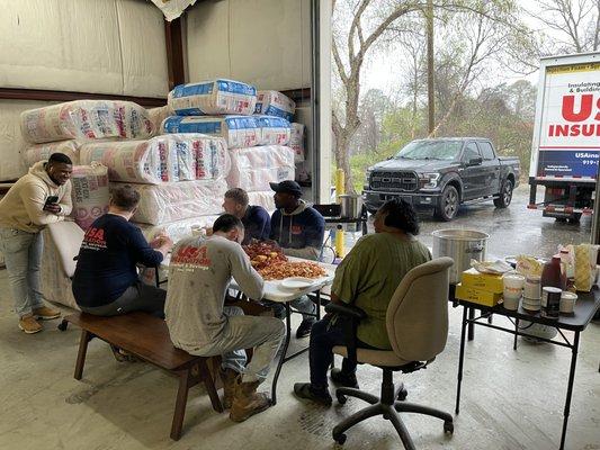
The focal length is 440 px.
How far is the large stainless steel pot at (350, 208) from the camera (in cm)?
491.0
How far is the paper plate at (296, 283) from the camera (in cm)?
266.4
